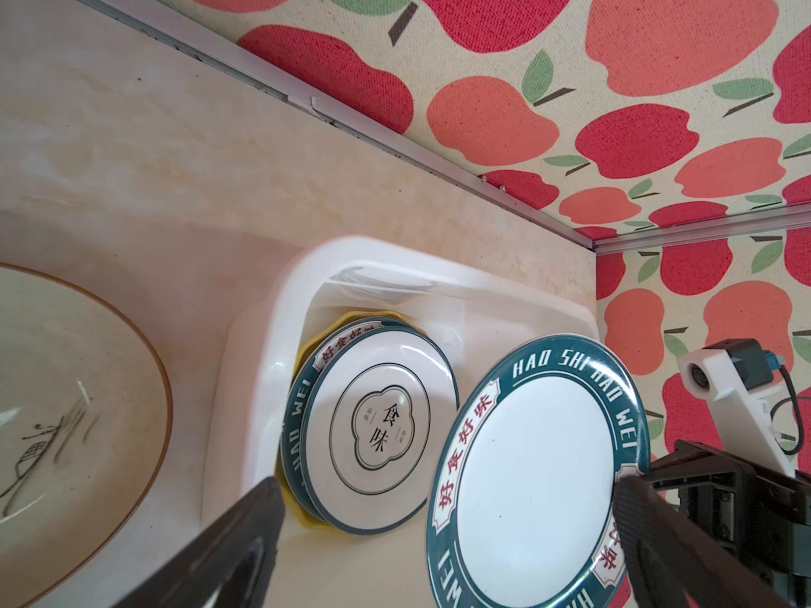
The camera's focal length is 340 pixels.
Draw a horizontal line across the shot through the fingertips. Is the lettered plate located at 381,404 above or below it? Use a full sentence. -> The lettered plate located at 381,404 appears above the fingertips in the shot.
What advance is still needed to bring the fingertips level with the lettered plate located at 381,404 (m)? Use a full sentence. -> Looking down the gripper's axis, the fingertips are behind the lettered plate located at 381,404 by 0.182 meters.
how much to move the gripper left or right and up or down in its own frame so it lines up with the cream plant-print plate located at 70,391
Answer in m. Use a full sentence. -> The sideways and vertical offset from the gripper's axis to the cream plant-print plate located at 70,391 is 0.236 meters to the left and 0.055 meters down.
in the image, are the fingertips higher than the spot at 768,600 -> Yes.
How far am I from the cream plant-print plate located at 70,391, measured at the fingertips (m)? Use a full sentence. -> The cream plant-print plate located at 70,391 is located 0.262 meters from the end effector's fingertips.
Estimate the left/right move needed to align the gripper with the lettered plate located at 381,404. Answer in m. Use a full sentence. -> The sideways correction needed to align the end effector with the lettered plate located at 381,404 is 0.066 meters to the left.
